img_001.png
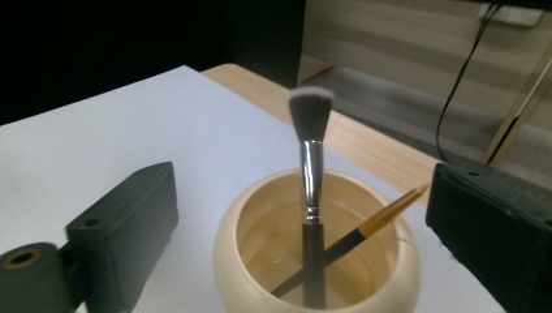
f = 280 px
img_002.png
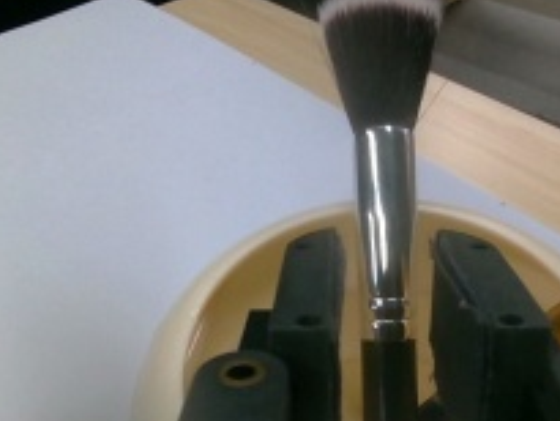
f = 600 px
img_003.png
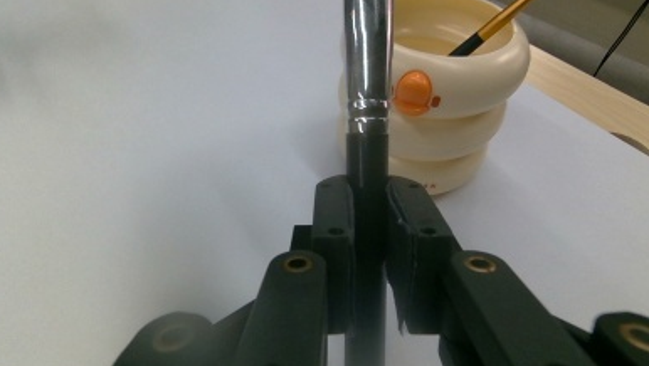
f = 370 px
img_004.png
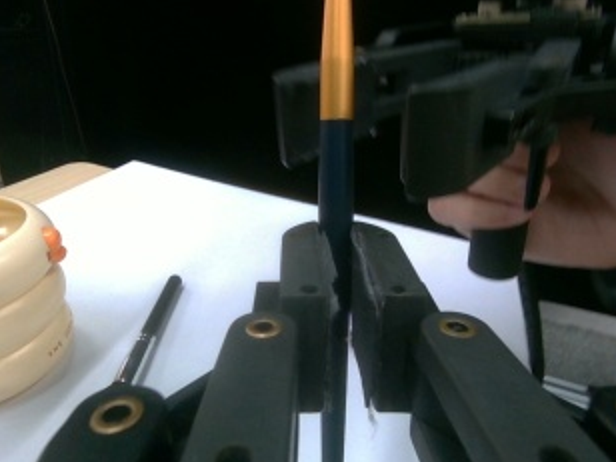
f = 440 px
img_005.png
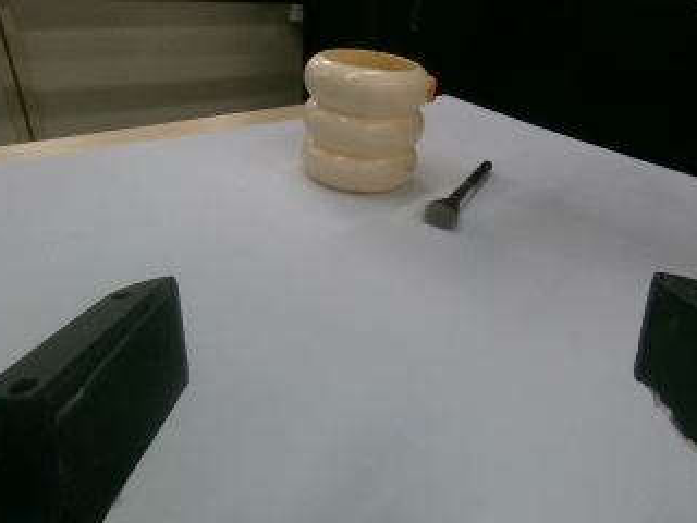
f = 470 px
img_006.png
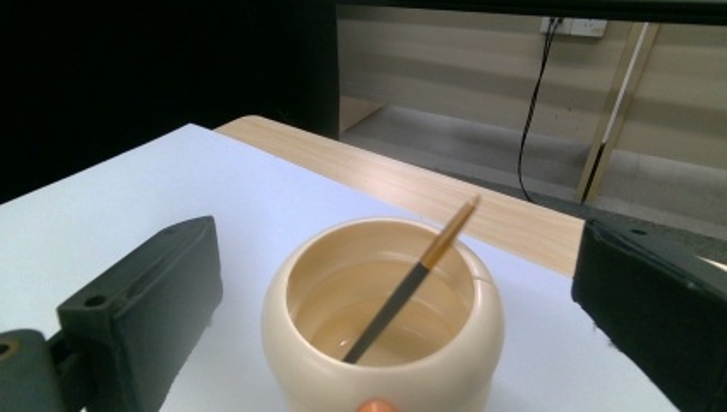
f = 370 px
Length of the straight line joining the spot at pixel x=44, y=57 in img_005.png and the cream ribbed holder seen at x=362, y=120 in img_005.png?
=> 131.6 centimetres
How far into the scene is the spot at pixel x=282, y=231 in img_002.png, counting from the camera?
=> 12.4 centimetres
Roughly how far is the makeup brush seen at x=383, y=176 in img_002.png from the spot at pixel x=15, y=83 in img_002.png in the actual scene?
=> 37.7 centimetres
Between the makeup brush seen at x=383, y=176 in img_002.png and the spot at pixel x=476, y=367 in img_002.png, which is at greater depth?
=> The makeup brush seen at x=383, y=176 in img_002.png
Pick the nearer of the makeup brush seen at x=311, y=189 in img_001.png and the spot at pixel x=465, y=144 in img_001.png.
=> The makeup brush seen at x=311, y=189 in img_001.png
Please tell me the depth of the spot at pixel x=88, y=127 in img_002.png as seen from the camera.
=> 36.8 centimetres
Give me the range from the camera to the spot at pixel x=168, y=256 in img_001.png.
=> 23.6 centimetres
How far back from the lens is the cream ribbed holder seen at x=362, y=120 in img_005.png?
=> 36.1 centimetres
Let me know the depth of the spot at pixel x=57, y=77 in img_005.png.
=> 132.9 centimetres
